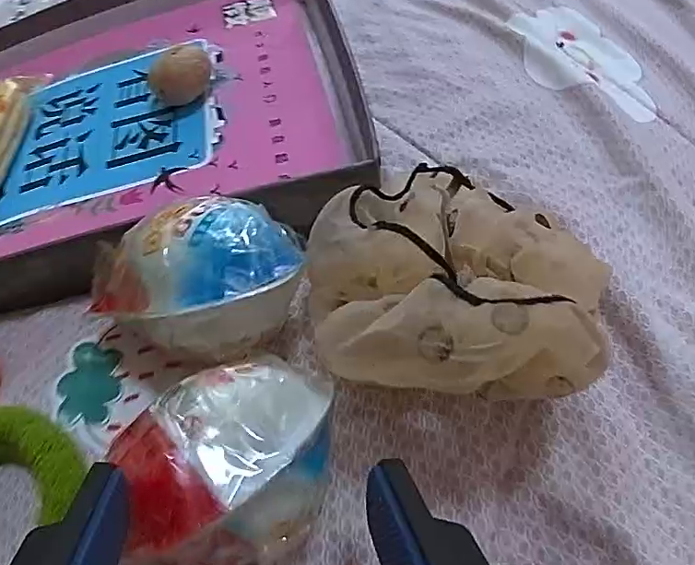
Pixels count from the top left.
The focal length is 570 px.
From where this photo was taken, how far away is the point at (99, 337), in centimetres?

19.5 centimetres

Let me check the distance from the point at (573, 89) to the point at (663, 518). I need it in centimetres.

18.8 centimetres

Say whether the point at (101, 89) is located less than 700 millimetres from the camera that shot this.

yes

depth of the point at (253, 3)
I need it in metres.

0.317 metres

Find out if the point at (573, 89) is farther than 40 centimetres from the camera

no

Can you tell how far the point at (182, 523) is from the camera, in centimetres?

11.3 centimetres

